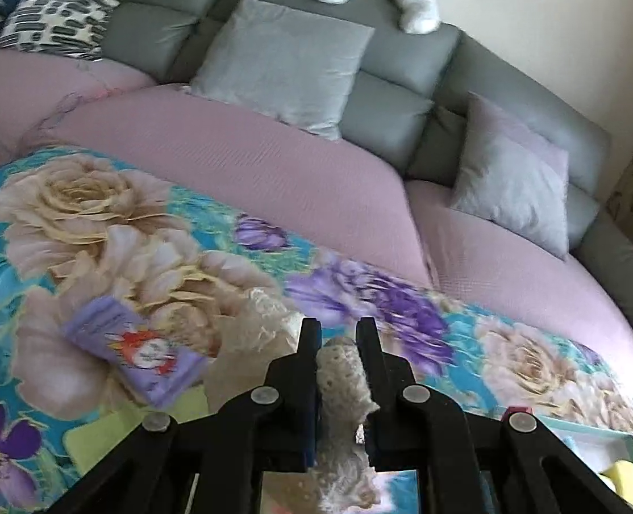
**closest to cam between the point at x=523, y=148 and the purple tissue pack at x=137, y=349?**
the purple tissue pack at x=137, y=349

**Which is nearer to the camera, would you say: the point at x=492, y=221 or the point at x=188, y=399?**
the point at x=188, y=399

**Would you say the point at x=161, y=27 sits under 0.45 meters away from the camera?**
no

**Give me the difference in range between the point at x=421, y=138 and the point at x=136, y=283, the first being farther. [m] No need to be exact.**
0.68 meters

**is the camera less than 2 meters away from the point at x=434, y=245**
yes

